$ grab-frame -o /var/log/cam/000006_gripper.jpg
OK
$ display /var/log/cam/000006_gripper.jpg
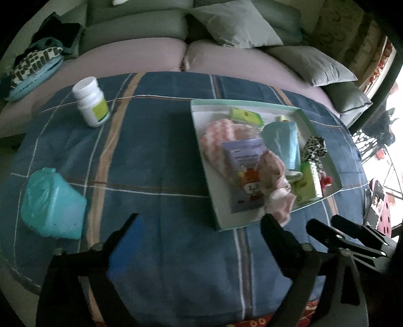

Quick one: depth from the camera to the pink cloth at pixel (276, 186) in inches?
Around 6.7in.
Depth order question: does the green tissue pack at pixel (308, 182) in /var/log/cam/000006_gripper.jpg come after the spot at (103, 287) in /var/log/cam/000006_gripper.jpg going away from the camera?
Yes.
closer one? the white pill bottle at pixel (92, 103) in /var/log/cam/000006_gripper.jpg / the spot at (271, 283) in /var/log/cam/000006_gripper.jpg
The spot at (271, 283) in /var/log/cam/000006_gripper.jpg.
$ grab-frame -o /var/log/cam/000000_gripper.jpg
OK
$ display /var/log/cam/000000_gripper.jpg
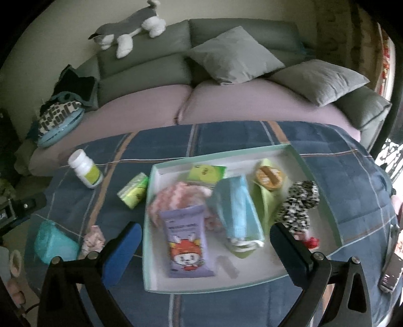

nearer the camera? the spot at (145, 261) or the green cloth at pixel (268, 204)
The spot at (145, 261).
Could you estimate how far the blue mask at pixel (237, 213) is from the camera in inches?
Around 7.0in.
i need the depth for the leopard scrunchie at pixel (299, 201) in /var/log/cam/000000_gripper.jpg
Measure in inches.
Around 7.8in.
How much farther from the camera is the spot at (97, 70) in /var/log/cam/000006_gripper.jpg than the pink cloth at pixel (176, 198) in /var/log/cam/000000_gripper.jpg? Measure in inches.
6.2in.
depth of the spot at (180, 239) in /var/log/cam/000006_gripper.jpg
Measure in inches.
Around 7.3in.
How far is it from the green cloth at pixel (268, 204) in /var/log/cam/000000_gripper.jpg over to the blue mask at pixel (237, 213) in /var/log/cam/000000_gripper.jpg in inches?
Around 2.7in.
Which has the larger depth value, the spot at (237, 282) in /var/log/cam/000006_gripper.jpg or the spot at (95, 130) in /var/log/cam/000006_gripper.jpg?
The spot at (95, 130) in /var/log/cam/000006_gripper.jpg.
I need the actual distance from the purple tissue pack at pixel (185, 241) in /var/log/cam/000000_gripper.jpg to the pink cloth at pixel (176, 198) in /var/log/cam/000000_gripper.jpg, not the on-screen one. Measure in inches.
Around 2.7in.
